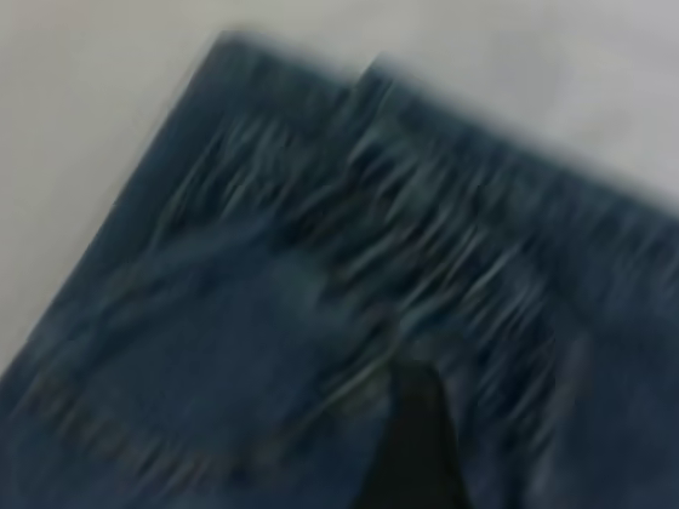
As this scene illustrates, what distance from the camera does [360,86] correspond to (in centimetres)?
28.3

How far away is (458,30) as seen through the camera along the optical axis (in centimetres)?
29.3

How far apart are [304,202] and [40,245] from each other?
4.23 inches

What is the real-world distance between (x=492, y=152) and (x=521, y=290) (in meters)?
0.052

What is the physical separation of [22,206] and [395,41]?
0.530ft

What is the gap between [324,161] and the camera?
27.9 cm

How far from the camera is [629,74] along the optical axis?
0.290m

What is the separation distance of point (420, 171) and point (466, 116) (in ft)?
0.091

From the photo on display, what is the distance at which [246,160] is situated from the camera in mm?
282

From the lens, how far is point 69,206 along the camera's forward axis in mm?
294

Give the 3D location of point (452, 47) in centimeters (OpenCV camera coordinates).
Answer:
(4.4, -8.1, 29.2)

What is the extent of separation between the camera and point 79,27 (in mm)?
300

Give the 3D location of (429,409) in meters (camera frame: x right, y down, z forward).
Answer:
(0.013, 0.022, 0.107)

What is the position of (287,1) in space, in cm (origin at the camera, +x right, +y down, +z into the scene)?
(-2.0, -10.1, 29.6)

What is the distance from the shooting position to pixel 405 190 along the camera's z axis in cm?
27.1

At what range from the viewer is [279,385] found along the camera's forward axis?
269 mm

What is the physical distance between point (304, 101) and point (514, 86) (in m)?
0.081

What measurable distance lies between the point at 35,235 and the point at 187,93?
8.2cm
